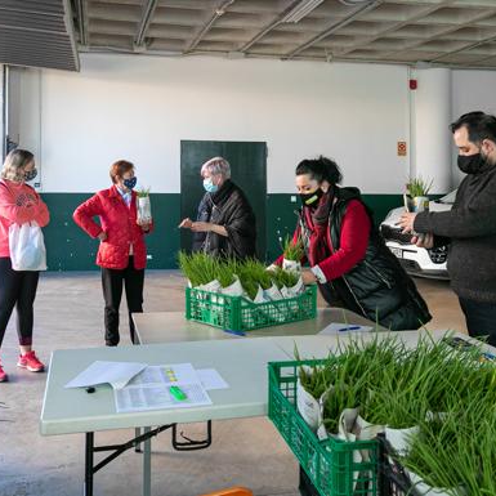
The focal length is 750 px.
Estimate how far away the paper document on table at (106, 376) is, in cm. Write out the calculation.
Edge pixels: (65, 387), (147, 364)
True size ≈ 26.9 cm
Size in pixels = √((147 - 65)² + (387 - 364)²) = 85 px
Distance from the camera = focal length · true size / size in pixels = 750 · 26.9 / 85 = 237.4 cm
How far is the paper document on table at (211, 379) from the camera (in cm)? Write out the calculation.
Edge pixels: (195, 370), (228, 386)
True size ≈ 11.8 cm
Size in pixels = √((228 - 195)² + (386 - 370)²) = 37 px
Distance from the camera = focal length · true size / size in pixels = 750 · 11.8 / 37 = 239.2 cm
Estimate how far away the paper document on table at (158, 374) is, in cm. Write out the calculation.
Edge pixels: (127, 384), (199, 381)
True size ≈ 23.3 cm
Size in pixels = √((199 - 127)² + (384 - 381)²) = 72 px
Distance from the camera = focal length · true size / size in pixels = 750 · 23.3 / 72 = 242.7 cm
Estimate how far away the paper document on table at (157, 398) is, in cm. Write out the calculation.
Edge pixels: (114, 400), (208, 394)
True size ≈ 27.8 cm
Size in pixels = √((208 - 114)² + (400 - 394)²) = 94 px
Distance from the camera = focal length · true size / size in pixels = 750 · 27.8 / 94 = 221.8 cm
